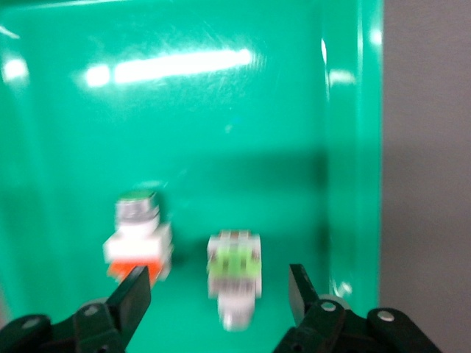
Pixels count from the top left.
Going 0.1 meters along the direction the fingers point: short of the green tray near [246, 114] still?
No.
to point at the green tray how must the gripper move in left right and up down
0.016 meters right, 0.105 meters up.
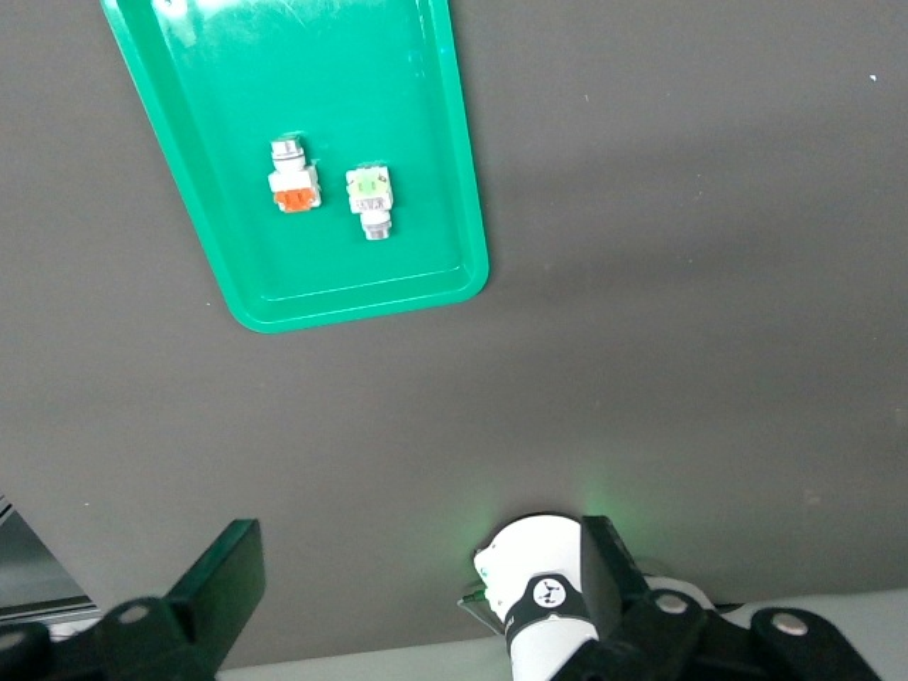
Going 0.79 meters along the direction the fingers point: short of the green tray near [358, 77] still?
No.
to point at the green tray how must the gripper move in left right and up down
0.078 meters left, 0.269 meters up.
